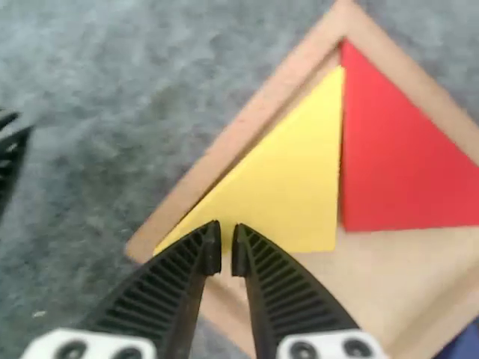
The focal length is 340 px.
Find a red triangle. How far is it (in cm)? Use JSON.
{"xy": [397, 149], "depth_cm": 12.9}
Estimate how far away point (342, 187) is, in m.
0.134
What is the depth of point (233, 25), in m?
0.133
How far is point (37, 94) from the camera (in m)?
0.136
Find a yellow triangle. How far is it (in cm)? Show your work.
Position in the image: (284, 180)
Edge pixels: (244, 157), (334, 245)
Span in the image = sqrt((334 - 244)**2 + (245 - 157)**2) = 126 px
Physical span ~ 4.9 cm
Depth = focal length * physical span / span in the image = 340 * 4.9 / 126 = 13.2 cm
